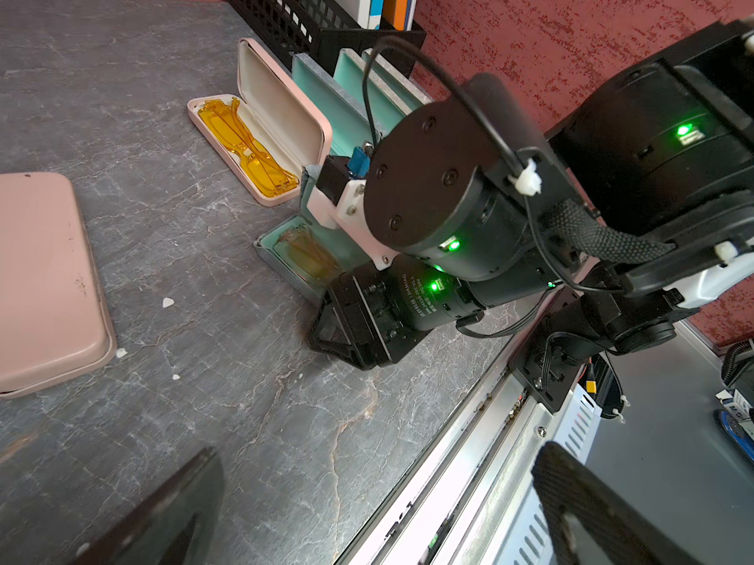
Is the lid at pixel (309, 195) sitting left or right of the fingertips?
left
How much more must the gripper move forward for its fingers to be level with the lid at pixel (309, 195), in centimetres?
19.8 cm
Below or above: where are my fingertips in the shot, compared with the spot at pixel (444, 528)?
above
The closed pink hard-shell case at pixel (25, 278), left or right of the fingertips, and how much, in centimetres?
left 24.6 cm
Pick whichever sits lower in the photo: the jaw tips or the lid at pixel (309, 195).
the jaw tips
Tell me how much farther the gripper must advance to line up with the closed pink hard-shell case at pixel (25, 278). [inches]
5.3 in
